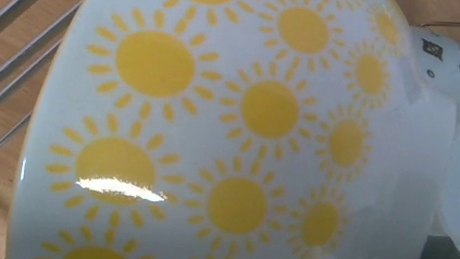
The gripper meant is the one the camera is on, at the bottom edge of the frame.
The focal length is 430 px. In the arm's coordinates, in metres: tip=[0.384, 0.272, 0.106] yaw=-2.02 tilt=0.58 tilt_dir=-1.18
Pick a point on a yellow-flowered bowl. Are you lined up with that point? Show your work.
Yellow-flowered bowl: pixel (239, 136)
Going straight down, the gripper lands at: (221, 252)
Gap right in the image ≈ -0.009 m, ignoring height (the point only appears right of the landing spot because of the viewpoint)
Gap up in the image ≈ 0.029 m
Image right, in the arm's axes = (cos(yaw), sin(yaw)) = (cos(-2.02), sin(-2.02)) = (-0.434, -0.901)
Image up, in the arm's axes = (-sin(yaw), cos(yaw)) = (0.901, -0.434)
Move = gap right * image right + gap up * image up = -0.009 * (-0.434, -0.901) + 0.029 * (0.901, -0.434) = (0.030, -0.004) m
New position = tip + move = (0.384, 0.272) + (0.030, -0.004) = (0.414, 0.268) m
Distance to move = sqrt(0.030^2 + (-0.004)^2) = 0.030 m
Lined up (within 0.02 m)? 0.030 >= 0.02, so no
